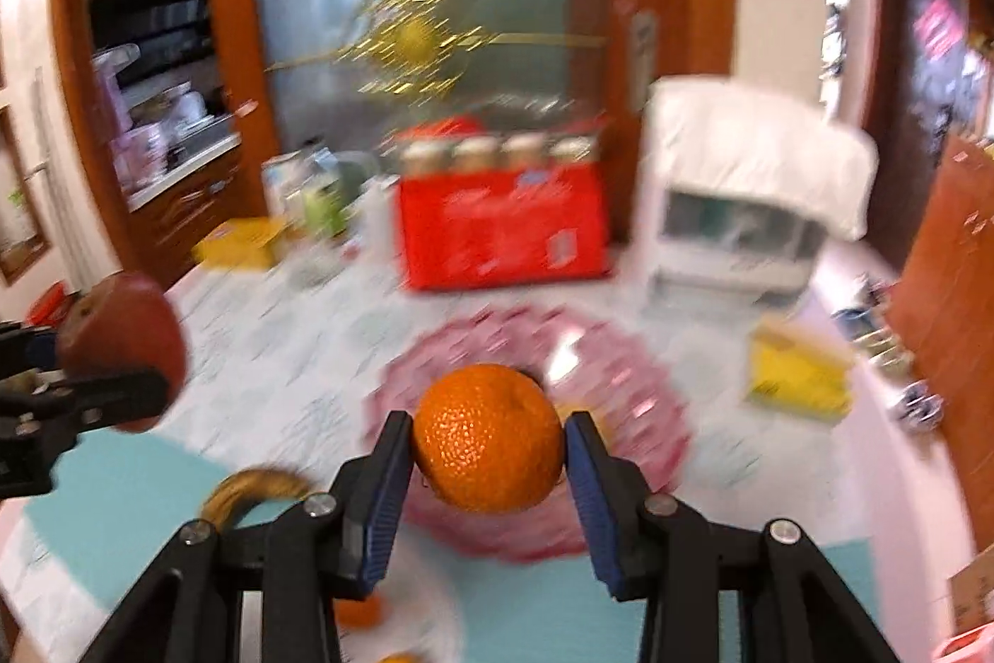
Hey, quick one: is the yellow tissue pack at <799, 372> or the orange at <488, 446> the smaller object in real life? The orange.
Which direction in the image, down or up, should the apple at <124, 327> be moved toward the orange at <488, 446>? Down.
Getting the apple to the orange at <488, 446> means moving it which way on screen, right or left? Right.
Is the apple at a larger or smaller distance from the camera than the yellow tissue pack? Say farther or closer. Closer.
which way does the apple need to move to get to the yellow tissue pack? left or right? Right.
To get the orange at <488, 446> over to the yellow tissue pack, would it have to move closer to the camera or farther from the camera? Farther.
